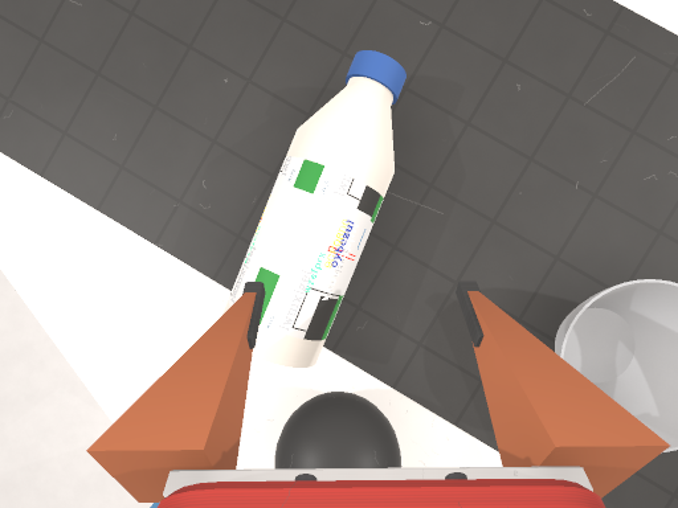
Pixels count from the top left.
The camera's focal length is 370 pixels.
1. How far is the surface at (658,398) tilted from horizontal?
64 deg
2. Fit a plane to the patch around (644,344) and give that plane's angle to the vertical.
29 deg
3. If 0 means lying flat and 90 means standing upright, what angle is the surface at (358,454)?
37 deg
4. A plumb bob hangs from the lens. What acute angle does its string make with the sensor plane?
87 deg
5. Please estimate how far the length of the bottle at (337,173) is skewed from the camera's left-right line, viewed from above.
68 deg
